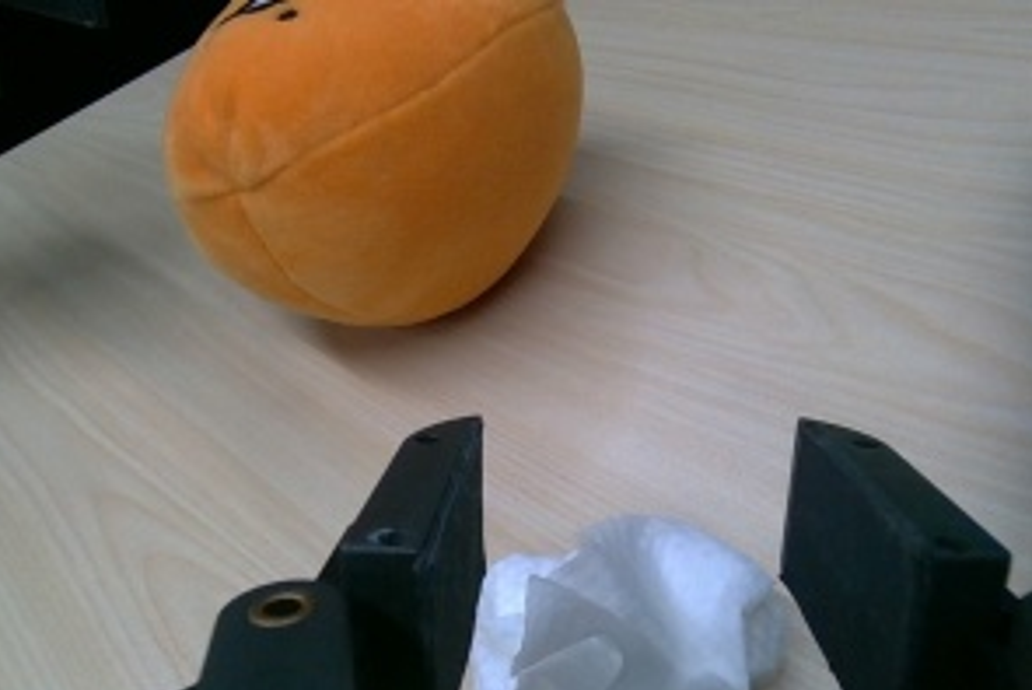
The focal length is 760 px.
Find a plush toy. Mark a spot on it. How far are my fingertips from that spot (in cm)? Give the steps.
Where the fingertips would meet: pixel (622, 479), depth ≈ 11.2 cm
Plush toy: pixel (376, 113), depth ≈ 19.2 cm
Forward = object depth − fingertip depth = 19.2 − 11.2 = 8.0 cm
Right of the fingertips ≈ -5.6 cm
Down from the fingertips ≈ -8.7 cm
Distance = √(forward² + right² + down²) = √(8.0² + (-5.6)² + (-8.7)²) = 13.1 cm
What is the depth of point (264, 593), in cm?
7.1
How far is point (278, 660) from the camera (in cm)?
6.2
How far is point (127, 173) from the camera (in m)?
0.418
